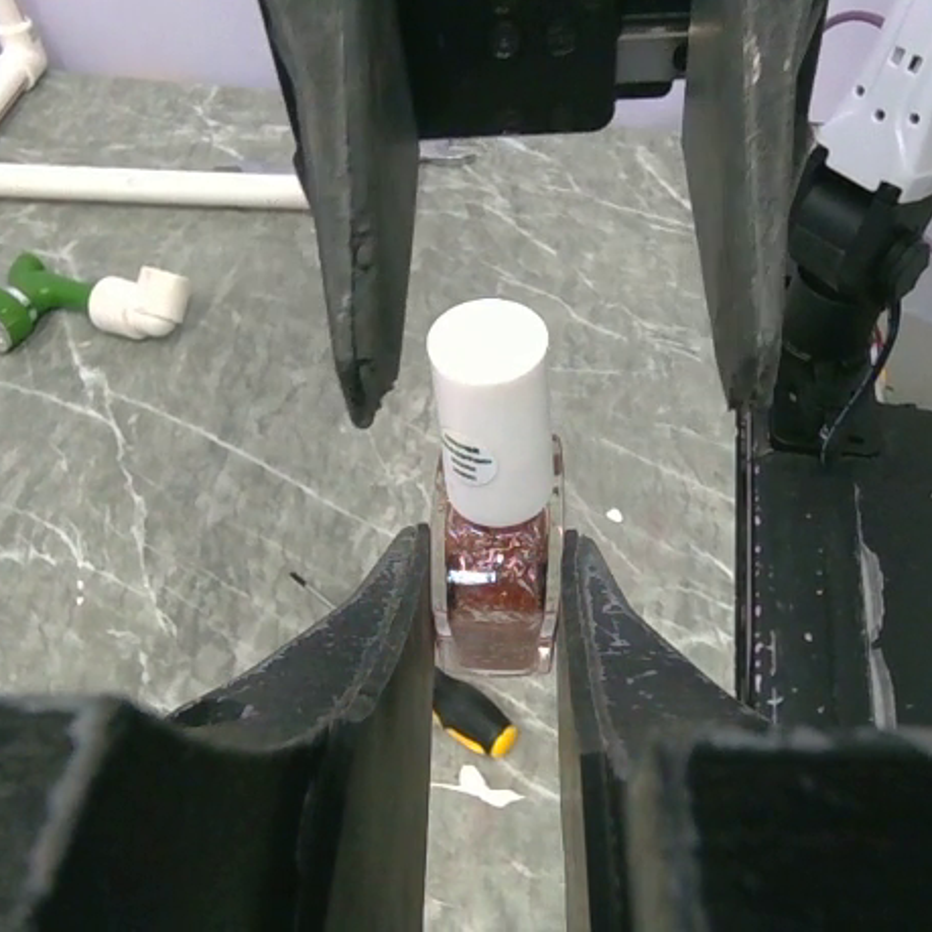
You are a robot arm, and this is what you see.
Question: From this view, does the white cap at 490,334 appear narrower than 1 inch?
Answer: Yes

Question: If someone dragged the white cap at 490,334 to the yellow-and-black screwdriver at 478,723, would that drag bring the object closer to the camera or farther from it?
Answer: Farther

Question: Quick check: is the small polish bottle at 500,459 narrow enough for fingers that open to 2 inches?
Answer: Yes

Question: The white cap at 490,334 doesn't move. Which direction in the frame, up or down, does the yellow-and-black screwdriver at 478,723 have to travel to reach it?
Answer: Up

Question: which direction in depth does the small polish bottle at 500,459 travel to get to the yellow-and-black screwdriver at 478,723: farther from the camera or closer to it?
Answer: Farther

Question: Which is it in the photo: is the small polish bottle at 500,459 up or down from the yellow-and-black screwdriver at 478,723?
Answer: Up

